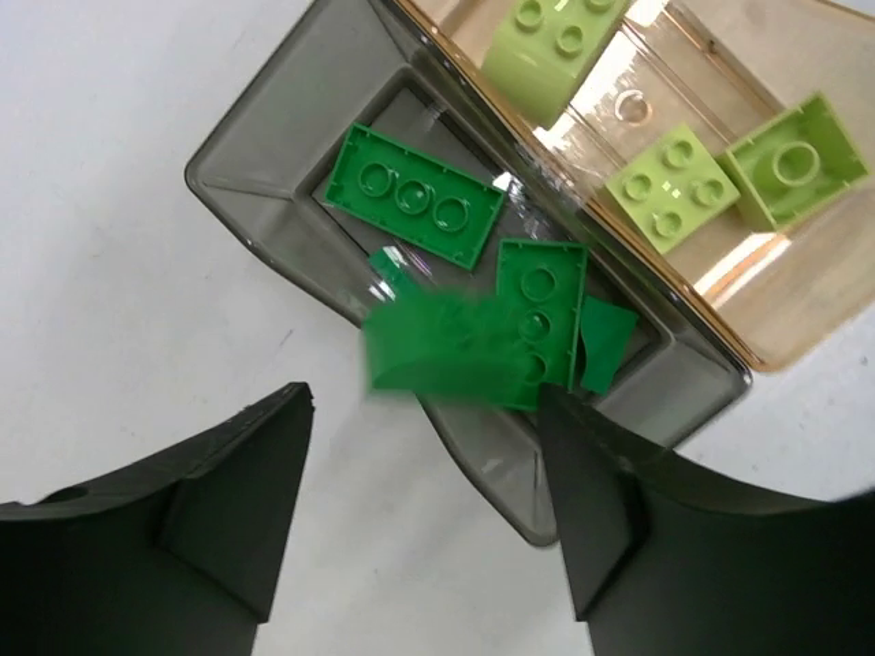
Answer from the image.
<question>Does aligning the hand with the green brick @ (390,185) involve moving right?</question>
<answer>No.</answer>
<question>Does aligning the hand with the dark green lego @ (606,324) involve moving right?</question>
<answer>Yes.</answer>
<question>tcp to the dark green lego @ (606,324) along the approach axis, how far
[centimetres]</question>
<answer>4.4 centimetres.</answer>
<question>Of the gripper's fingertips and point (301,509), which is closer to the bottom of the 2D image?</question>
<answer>Point (301,509).</answer>
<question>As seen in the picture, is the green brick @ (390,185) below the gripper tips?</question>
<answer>No.</answer>
